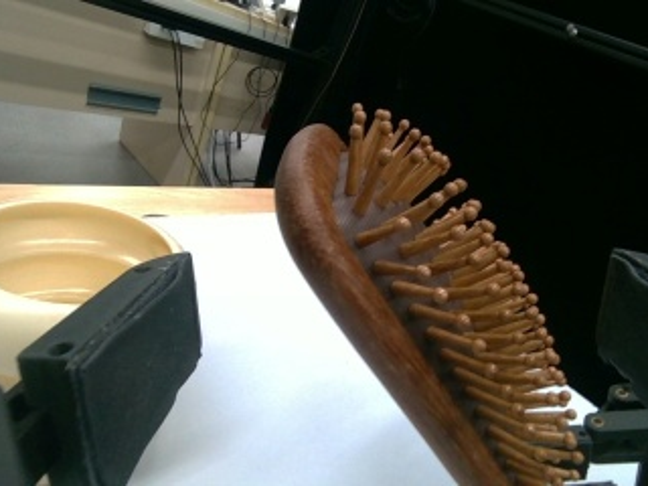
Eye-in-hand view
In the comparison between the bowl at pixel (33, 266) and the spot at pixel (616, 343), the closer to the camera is the spot at pixel (616, 343).
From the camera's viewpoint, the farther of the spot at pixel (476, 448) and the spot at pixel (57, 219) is the spot at pixel (57, 219).
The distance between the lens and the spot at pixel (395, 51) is 1396mm.
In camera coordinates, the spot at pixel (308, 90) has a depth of 1394mm.
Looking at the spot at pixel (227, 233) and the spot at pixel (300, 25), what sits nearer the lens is the spot at pixel (227, 233).
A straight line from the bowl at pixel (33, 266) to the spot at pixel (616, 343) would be 232mm long.
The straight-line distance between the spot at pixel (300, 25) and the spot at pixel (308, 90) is 187mm.
